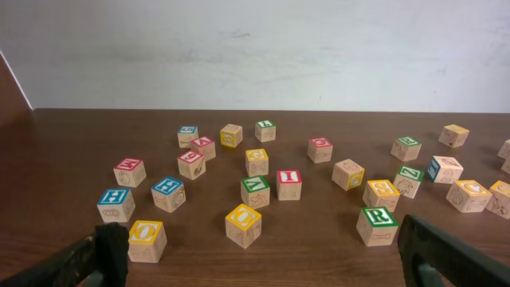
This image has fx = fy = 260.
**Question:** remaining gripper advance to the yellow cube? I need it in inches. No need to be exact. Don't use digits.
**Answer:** Eleven inches

